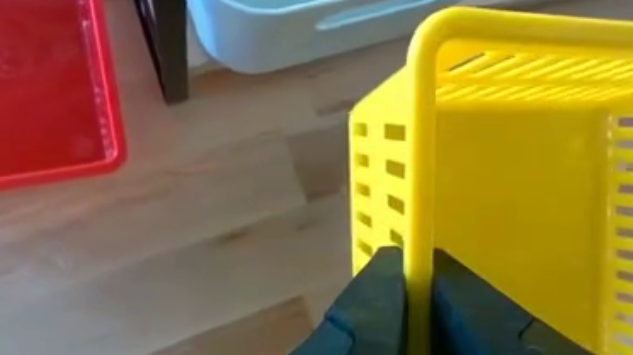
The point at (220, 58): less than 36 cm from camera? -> yes
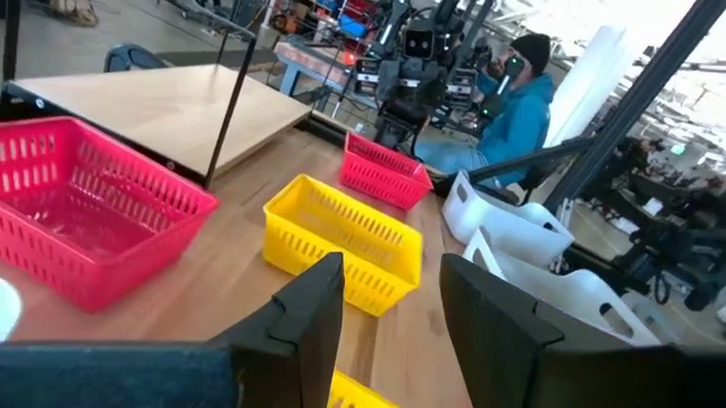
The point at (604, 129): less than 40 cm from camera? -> no
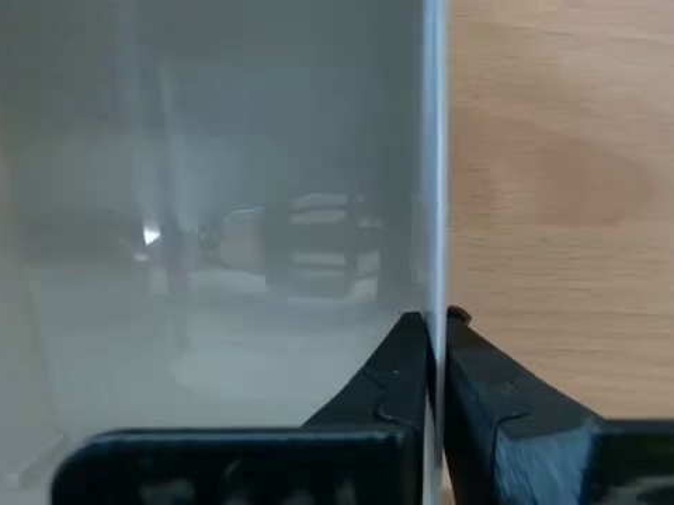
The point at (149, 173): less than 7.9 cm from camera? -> no
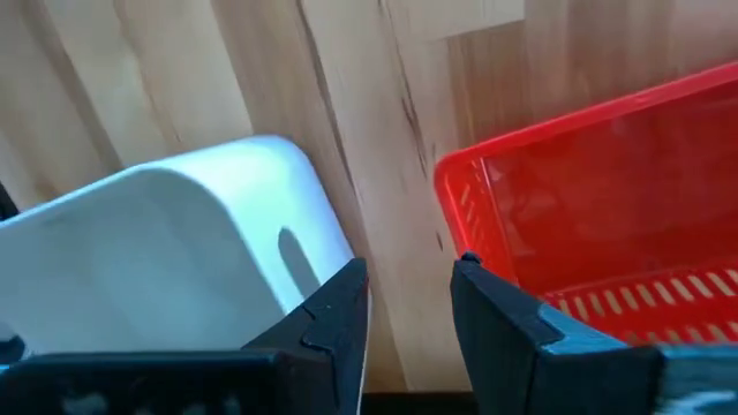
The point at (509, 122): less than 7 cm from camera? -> no
